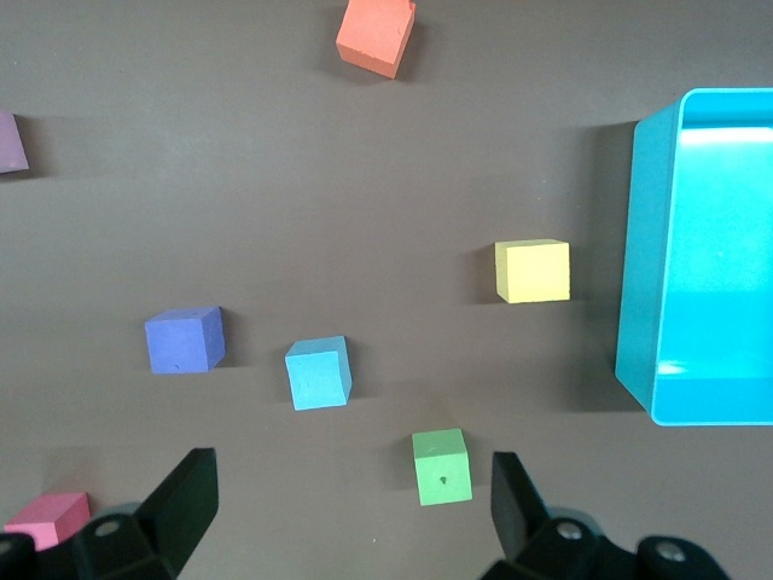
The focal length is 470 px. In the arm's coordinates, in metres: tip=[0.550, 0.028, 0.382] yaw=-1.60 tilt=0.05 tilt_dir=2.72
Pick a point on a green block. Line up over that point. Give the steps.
Green block: at (441, 459)
Spot straight below the gripper: (382, 290)
Error right in the image ≈ 0.064 m
Error up in the image ≈ -0.184 m
Image right, in the arm's axes = (cos(yaw), sin(yaw)) = (cos(-1.60), sin(-1.60)) = (-0.029, -1.000)
Image up, in the arm's axes = (-sin(yaw), cos(yaw)) = (1.000, -0.029)
Move = error right × image right + error up × image up = 0.064 × (-0.029, -1.000) + (-0.184) × (1.000, -0.029) = (-0.186, -0.059) m
Goal = tip + move = (0.550, 0.028) + (-0.186, -0.059) = (0.364, -0.031) m
Distance to move = √((-0.186)² + (-0.059)²) = 0.195 m
Lined up already (within 0.02 m)? 0.195 ≥ 0.02, so no
